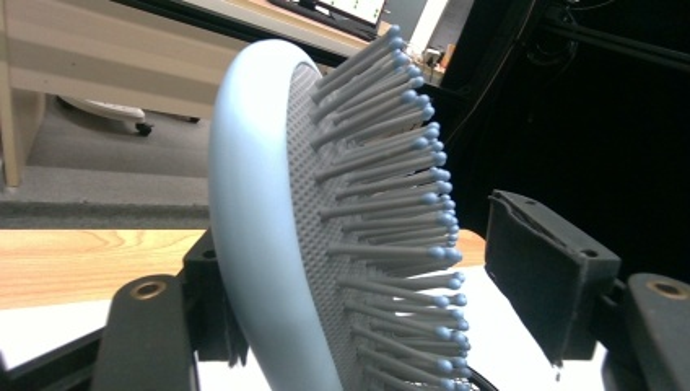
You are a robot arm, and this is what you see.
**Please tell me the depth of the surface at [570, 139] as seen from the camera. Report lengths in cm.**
Maybe 119.7 centimeters.

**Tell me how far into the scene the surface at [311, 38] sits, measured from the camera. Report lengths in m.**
The depth is 1.177 meters.

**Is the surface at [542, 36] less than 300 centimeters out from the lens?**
yes

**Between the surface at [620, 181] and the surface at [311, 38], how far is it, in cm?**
Around 106.3 centimeters, point to point.

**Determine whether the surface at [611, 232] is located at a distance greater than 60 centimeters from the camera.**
yes

